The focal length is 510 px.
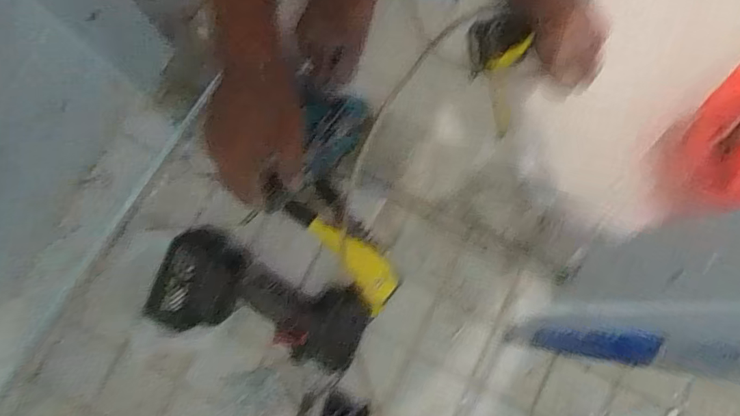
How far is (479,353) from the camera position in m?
0.65

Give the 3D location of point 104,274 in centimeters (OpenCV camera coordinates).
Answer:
(-34.3, 8.6, 65.5)

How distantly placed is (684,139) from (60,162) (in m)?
0.82

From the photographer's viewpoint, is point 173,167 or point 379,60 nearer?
point 173,167

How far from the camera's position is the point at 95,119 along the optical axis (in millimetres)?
671

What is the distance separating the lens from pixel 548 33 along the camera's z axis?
702 mm

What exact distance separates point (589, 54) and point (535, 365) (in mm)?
442

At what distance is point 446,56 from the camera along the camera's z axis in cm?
75.1

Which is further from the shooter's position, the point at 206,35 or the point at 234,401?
the point at 206,35

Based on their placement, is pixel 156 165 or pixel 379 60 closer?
pixel 156 165

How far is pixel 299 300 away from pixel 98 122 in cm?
36.1

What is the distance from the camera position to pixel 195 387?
0.63 meters

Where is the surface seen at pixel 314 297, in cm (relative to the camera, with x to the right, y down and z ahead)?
(-7.0, 11.3, 63.8)

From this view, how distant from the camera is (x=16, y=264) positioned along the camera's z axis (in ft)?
2.10

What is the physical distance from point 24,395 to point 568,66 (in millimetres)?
827

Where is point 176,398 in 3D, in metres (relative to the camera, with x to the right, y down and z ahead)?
(-0.239, 0.235, 0.626)

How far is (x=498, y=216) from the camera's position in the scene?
0.66 metres

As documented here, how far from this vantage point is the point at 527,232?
0.65m

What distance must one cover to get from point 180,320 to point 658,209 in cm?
61.4

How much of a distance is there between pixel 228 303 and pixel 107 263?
0.18 meters

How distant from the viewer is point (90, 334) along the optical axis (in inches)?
25.99
